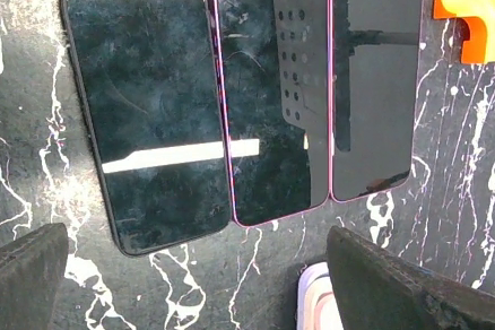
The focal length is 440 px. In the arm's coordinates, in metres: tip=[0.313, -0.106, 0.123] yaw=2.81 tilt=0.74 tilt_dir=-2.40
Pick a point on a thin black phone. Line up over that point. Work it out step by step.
Thin black phone: at (138, 26)
Going straight down, the gripper lands at: (124, 177)
Gap right in the picture ≈ 0.008 m
Gap up in the picture ≈ 0.076 m
Picture right, in the arm's axes = (cos(yaw), sin(yaw)) = (cos(2.81), sin(2.81)) = (-0.946, 0.326)
Picture up, in the arm's axes = (-sin(yaw), cos(yaw)) = (-0.326, -0.946)
Move = gap right × picture right + gap up × picture up = 0.008 × (-0.946, 0.326) + 0.076 × (-0.326, -0.946) = (-0.032, -0.069) m
Target = tip + move = (0.313, -0.106) + (-0.032, -0.069) = (0.281, -0.175) m
Distance to move = √((-0.032)² + (-0.069)²) = 0.076 m
Lined up already (within 0.02 m)? 0.076 ≥ 0.02, so no
